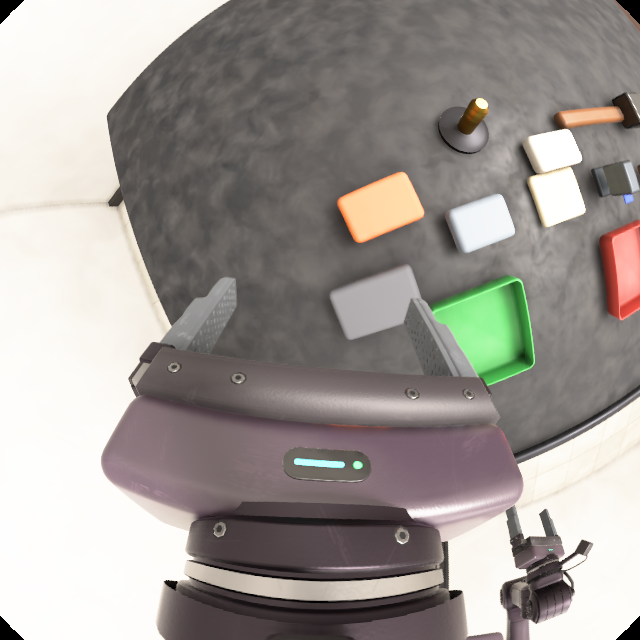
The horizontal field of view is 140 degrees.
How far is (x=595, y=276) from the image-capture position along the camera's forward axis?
0.234m

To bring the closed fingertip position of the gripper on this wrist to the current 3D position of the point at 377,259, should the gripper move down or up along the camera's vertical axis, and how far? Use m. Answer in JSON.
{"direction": "up", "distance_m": 0.065}

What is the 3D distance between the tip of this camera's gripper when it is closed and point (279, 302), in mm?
222

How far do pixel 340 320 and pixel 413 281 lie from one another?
0.341ft

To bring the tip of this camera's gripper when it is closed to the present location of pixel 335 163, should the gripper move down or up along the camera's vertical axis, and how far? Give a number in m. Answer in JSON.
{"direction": "up", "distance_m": 0.190}

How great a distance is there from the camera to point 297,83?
267mm

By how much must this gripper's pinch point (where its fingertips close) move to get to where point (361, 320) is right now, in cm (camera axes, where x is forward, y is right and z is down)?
(16.3, 5.0, 1.3)

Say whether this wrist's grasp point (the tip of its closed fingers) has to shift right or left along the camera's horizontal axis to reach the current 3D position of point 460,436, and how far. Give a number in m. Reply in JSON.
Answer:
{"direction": "right", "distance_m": 0.036}

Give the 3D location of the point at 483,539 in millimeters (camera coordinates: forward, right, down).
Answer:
(1205, 1232, 1654)

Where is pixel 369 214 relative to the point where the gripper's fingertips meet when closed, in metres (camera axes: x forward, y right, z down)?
(0.113, 0.054, -0.107)

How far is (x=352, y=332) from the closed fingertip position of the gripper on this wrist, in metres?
0.178

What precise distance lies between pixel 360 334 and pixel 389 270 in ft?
0.292

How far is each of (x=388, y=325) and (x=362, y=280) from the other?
65mm

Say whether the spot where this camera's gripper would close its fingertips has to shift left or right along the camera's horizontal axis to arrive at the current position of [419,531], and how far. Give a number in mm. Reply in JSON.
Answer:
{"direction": "right", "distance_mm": 17}

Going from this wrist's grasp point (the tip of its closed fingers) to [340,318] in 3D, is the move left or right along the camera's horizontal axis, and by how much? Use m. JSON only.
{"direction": "right", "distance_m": 0.024}

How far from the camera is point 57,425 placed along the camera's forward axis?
690 millimetres

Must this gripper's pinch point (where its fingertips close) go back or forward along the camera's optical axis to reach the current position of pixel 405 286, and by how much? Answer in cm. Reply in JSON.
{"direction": "forward", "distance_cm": 13.6}

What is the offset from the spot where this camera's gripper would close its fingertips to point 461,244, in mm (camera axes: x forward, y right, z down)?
(102, 162, -75)

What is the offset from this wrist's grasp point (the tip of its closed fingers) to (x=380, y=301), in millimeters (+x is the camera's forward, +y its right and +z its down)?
(150, 72, -10)

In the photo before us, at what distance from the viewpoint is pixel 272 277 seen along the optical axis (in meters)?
0.368
